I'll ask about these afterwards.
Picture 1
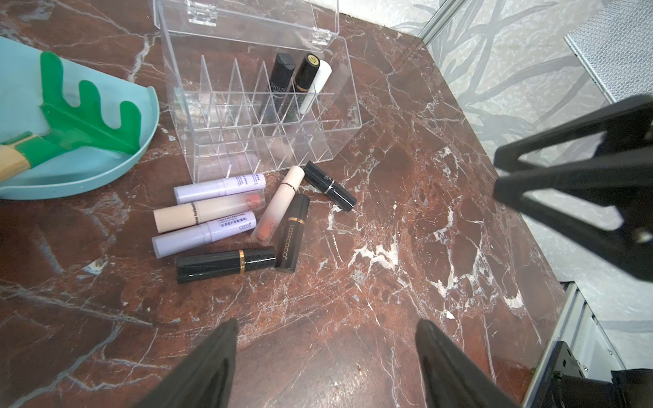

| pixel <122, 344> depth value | 0.16 meters |
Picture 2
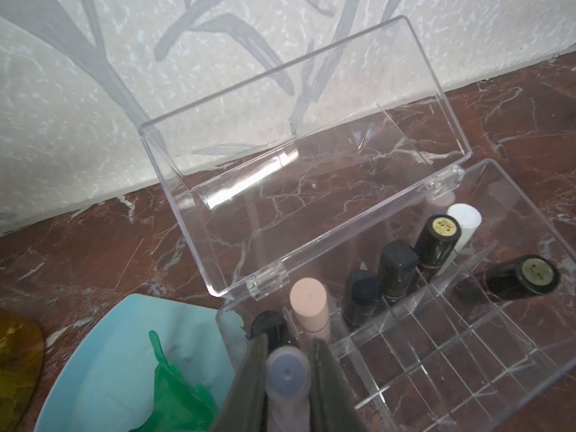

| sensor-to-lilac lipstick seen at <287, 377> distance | 0.08 meters |
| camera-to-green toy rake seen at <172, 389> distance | 0.18 meters |
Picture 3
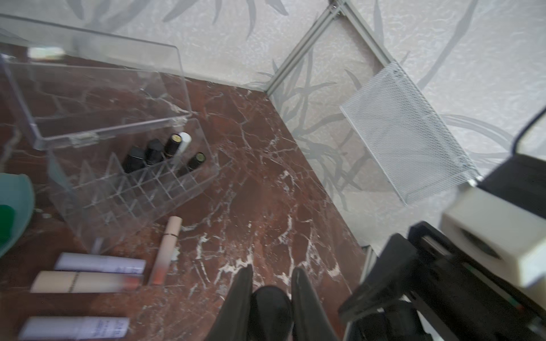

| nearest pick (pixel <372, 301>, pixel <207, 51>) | Pixel <372, 301> |
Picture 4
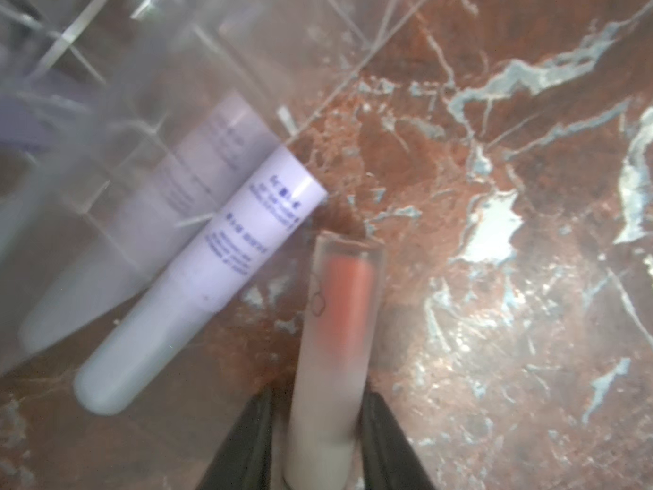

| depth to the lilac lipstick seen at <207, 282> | 0.08 meters |
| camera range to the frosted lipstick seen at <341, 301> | 0.08 meters |
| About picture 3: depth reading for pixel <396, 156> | 0.61 meters |
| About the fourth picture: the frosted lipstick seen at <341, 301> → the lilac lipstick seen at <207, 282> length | 0.03 meters |
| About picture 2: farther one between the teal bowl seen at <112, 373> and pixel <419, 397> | The teal bowl seen at <112, 373> |
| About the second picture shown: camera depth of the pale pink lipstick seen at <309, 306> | 0.12 meters |
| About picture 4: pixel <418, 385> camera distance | 0.10 meters |
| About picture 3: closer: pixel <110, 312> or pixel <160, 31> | Pixel <110, 312> |
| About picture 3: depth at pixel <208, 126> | 0.48 meters |
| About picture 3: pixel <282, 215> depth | 0.50 meters |
